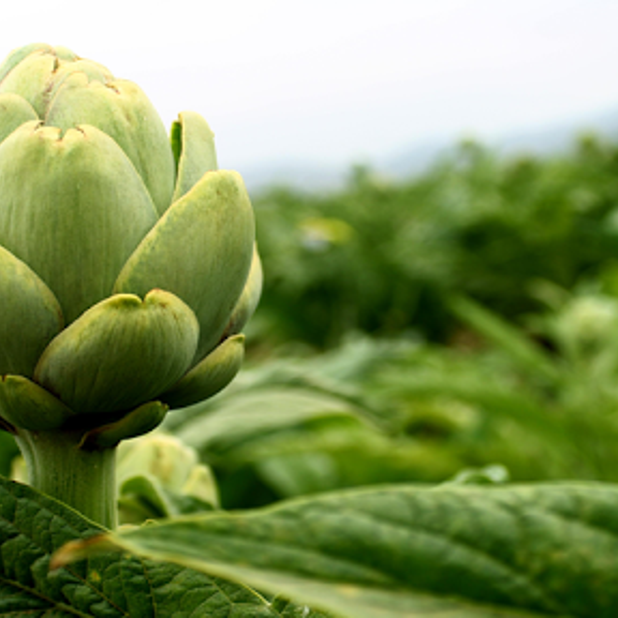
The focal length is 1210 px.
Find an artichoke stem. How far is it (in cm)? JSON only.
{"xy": [71, 473], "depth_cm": 31.9}
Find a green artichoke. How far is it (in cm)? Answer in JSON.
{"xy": [63, 256], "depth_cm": 29.0}
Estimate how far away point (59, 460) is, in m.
0.32
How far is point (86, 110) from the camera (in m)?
0.30
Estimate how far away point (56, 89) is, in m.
0.30
